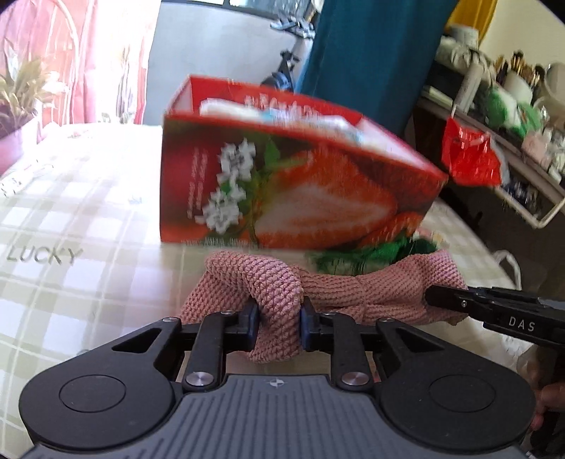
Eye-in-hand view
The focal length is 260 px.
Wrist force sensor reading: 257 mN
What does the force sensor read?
257 mN
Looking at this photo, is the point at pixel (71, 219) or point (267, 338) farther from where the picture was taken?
The point at pixel (71, 219).
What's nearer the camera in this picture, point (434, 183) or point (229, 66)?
Point (434, 183).
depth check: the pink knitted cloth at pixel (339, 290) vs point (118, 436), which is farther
The pink knitted cloth at pixel (339, 290).
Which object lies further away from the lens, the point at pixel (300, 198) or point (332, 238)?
Point (332, 238).
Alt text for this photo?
A crumpled pink cloth lies in front of a red box on a light table, with a black gripper in the foreground.
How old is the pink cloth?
The photo can't show how old the cloth is.
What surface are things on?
A pale wooden tabletop
